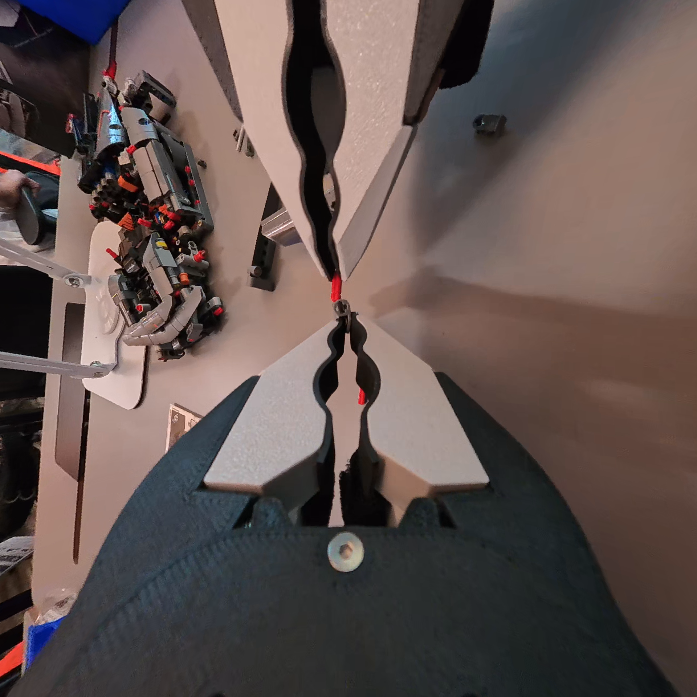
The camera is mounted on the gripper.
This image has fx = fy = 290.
### Based on this photo, what's the distance between point (312, 363) and point (259, 587) in cm? Return JSON.
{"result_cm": 6.3}

### If I'm looking through this camera, how far away is point (484, 471) in cm? Return JSON.
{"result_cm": 6.6}

### Need depth of point (672, 529) from the camera. In cm, please. Return JSON.
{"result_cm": 12.1}

### Depth of point (668, 480) from the viewer in cm? Return JSON.
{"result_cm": 12.2}

### From where the camera stands, is point (259, 587) or point (376, 310) closer? Return JSON.
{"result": "point (259, 587)"}

### Check whether the distance from the camera to point (312, 363) is below 6 cm. Return JSON.
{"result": false}

